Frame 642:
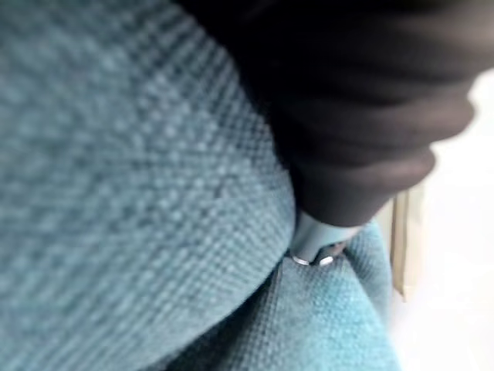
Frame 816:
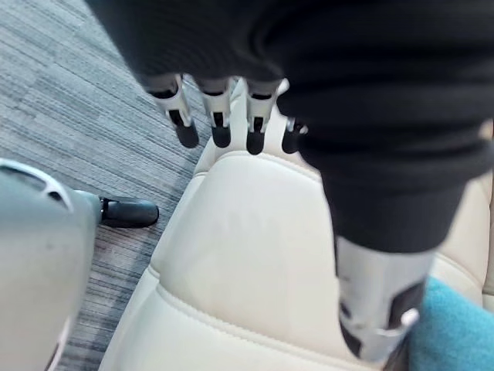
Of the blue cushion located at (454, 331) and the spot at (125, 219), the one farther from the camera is the spot at (125, 219).
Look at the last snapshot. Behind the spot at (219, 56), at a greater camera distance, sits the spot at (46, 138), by 16.8 in.
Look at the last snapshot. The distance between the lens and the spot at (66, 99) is 20.1 in.
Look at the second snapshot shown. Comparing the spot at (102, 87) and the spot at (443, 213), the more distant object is the spot at (102, 87).
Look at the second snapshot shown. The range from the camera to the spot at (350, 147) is 1.9 in.
